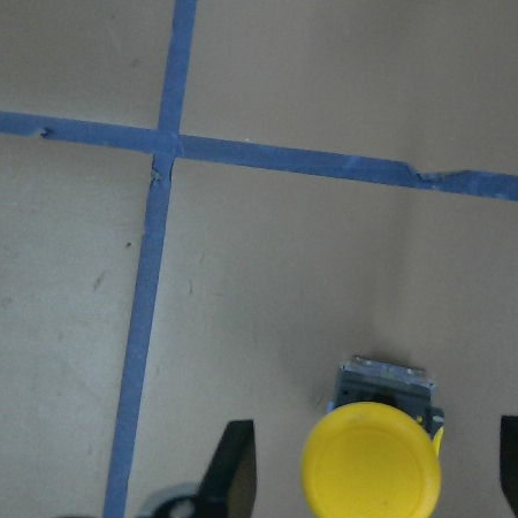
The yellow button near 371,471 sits 1.4 centimetres from the gripper's fingertips.
